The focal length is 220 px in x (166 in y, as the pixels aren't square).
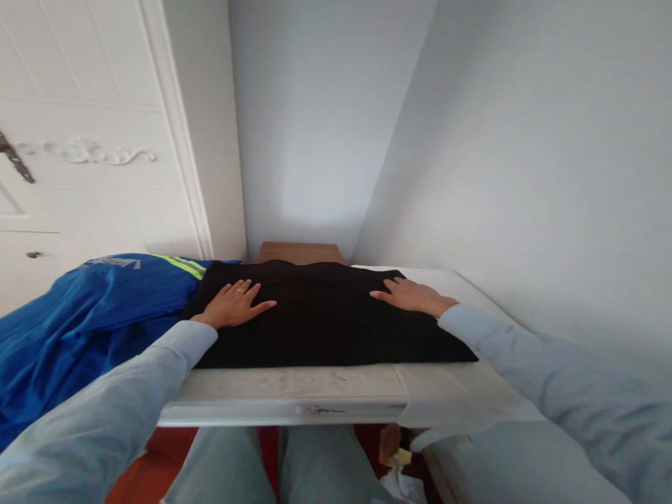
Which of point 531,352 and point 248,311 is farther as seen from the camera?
point 248,311

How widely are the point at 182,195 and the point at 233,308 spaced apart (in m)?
0.488

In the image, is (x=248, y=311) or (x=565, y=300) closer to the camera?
(x=248, y=311)

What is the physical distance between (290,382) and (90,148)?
0.828 metres

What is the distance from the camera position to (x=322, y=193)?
1.274 meters

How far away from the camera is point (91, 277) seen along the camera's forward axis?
0.352m

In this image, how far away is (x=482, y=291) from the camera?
64.1 cm

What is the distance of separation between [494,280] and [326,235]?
3.145ft

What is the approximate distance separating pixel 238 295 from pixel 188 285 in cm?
11.6

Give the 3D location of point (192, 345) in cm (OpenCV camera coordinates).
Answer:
(-20.1, 17.5, 27.8)

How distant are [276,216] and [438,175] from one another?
0.850 meters

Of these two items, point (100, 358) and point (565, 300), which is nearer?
point (100, 358)

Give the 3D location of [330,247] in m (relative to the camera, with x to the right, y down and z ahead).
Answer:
(-0.044, -0.039, 1.343)

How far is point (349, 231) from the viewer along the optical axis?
147.8cm

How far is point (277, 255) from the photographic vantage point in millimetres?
1087

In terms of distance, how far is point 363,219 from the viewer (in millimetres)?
1459

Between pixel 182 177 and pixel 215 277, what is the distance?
0.390 meters

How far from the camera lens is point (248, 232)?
4.319 feet

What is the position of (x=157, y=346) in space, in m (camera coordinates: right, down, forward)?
(-0.238, 0.169, 0.257)

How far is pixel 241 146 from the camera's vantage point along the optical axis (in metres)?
1.039

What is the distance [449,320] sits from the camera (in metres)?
0.365
